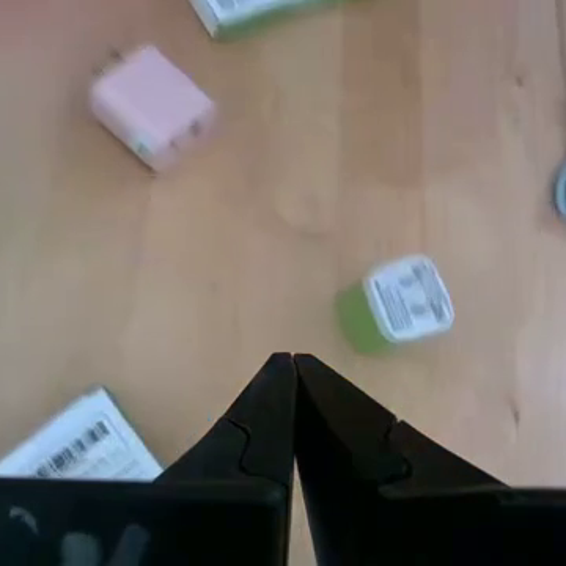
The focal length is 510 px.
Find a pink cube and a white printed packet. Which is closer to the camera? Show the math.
Pink cube: pixel (151, 123), depth ~ 22.5 cm
White printed packet: pixel (77, 450), depth ~ 18.8 cm
Depths: 18.8 < 22.5
Closer to the camera: white printed packet
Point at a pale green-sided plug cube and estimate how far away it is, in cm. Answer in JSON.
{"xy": [400, 302], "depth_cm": 20.6}
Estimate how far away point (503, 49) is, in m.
0.307
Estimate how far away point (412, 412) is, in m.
0.231
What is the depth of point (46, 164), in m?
0.236
